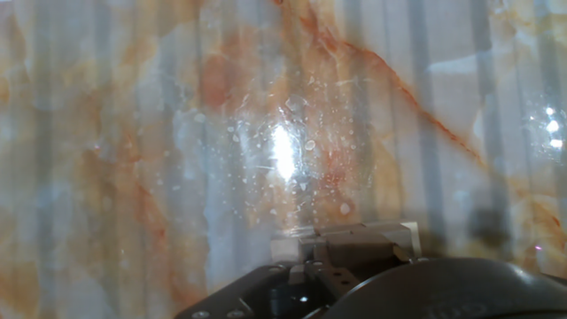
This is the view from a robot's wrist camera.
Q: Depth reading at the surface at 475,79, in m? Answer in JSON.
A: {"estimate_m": 0.285}
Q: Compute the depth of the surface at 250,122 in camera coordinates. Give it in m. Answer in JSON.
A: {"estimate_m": 0.286}
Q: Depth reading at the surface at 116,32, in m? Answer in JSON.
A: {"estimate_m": 0.293}
